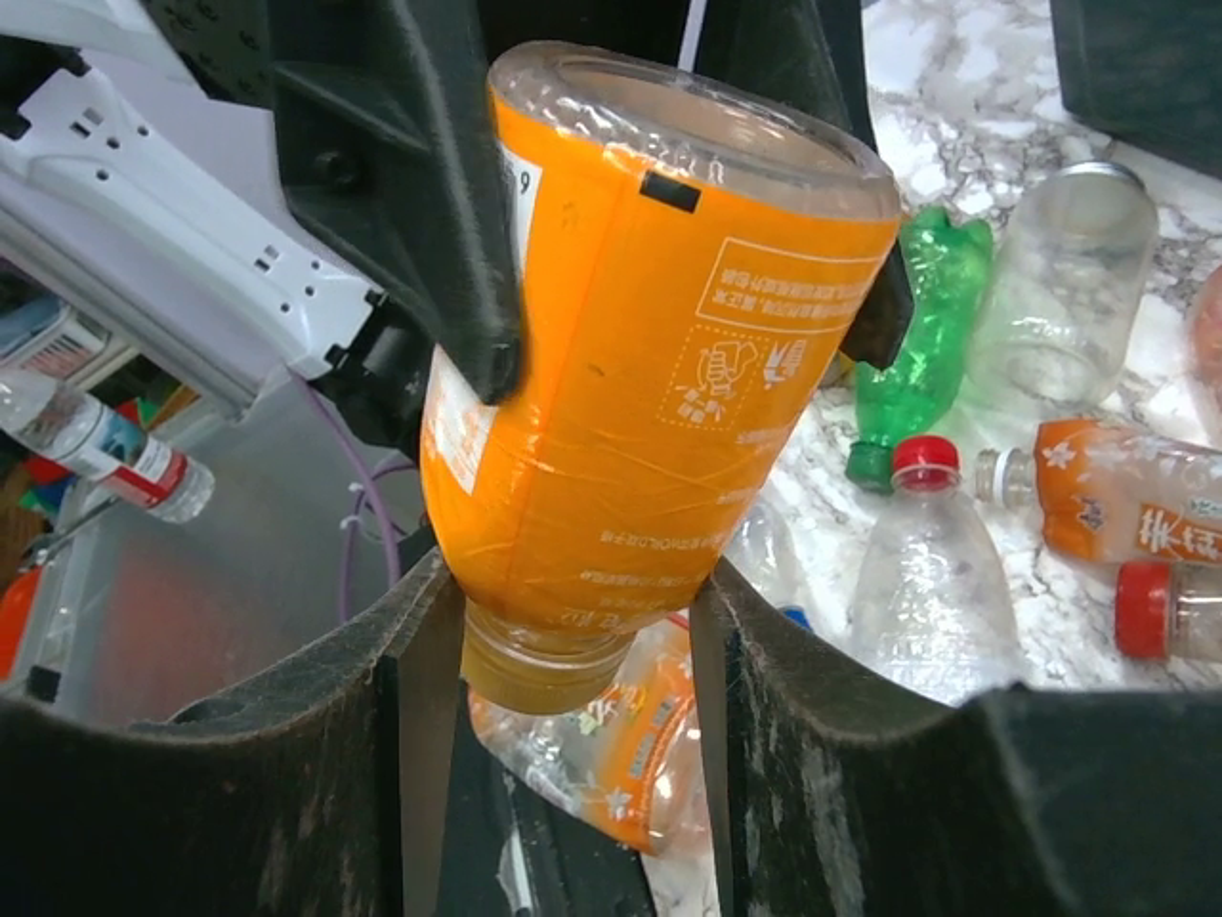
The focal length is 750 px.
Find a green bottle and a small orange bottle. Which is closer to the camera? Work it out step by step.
Green bottle: at (905, 400), depth: about 39.5 cm
Small orange bottle: at (701, 230), depth: about 8.3 cm
Depths: 8.3 < 39.5
Answer: small orange bottle
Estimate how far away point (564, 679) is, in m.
0.139
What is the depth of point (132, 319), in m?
0.706
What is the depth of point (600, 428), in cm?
9.9
